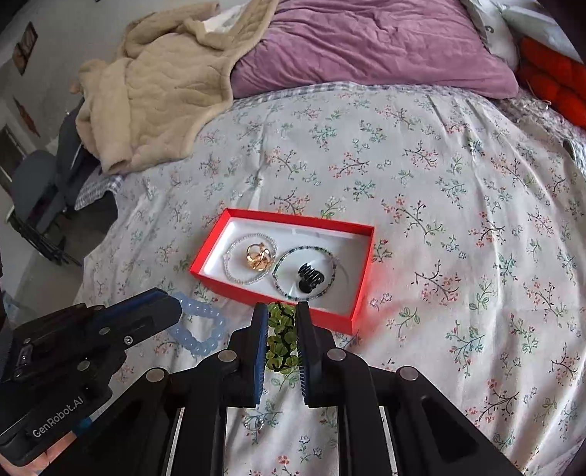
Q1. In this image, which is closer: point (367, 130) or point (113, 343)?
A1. point (113, 343)

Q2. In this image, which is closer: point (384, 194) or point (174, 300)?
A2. point (174, 300)

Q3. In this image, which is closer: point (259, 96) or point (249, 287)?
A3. point (249, 287)

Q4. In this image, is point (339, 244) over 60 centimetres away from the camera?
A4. no

